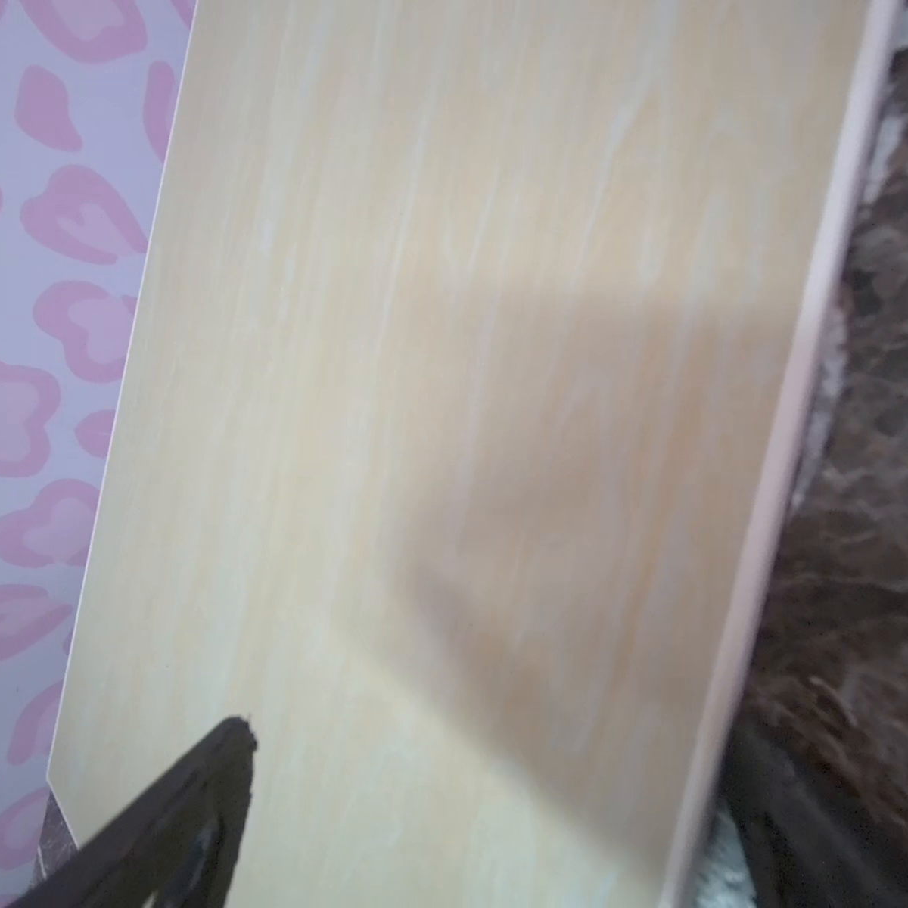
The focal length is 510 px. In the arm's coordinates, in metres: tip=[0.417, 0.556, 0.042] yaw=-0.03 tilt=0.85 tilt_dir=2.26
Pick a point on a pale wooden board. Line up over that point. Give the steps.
Pale wooden board: pixel (503, 222)
Where the gripper would land: (546, 714)
Offset right in the image ~ -0.009 m
Offset up in the image ~ 0.110 m
Image right, in the arm's axes = (cos(yaw), sin(yaw)) = (cos(-0.03), sin(-0.03)) = (1.000, -0.030)
Image up, in the arm's axes = (-sin(yaw), cos(yaw)) = (0.030, 1.000)
Move = offset right * image right + offset up * image up = -0.009 * (1.000, -0.030) + 0.110 * (0.030, 1.000) = (-0.006, 0.110) m
Goal = tip + move = (0.417, 0.556) + (-0.006, 0.110) = (0.411, 0.666) m
Length of the move = sqrt((-0.006)**2 + 0.110**2) = 0.110 m
Lined up already (within 0.02 m)? 0.110 >= 0.02, so no
